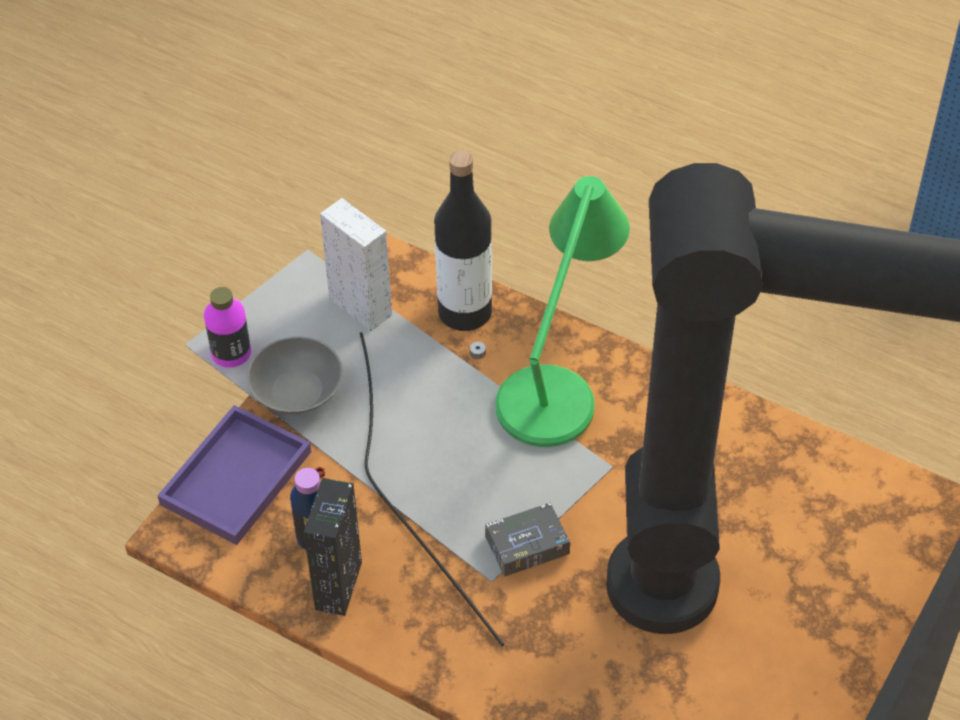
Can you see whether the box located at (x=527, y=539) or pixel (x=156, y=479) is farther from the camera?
pixel (x=156, y=479)
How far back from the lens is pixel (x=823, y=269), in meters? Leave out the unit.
1.89
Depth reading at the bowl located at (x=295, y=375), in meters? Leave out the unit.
2.62
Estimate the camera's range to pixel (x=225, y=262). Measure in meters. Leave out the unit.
3.77
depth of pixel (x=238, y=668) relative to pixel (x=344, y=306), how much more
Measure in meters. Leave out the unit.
0.51
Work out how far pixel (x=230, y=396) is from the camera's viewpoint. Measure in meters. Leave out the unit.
3.56
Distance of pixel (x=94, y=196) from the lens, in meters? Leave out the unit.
3.88
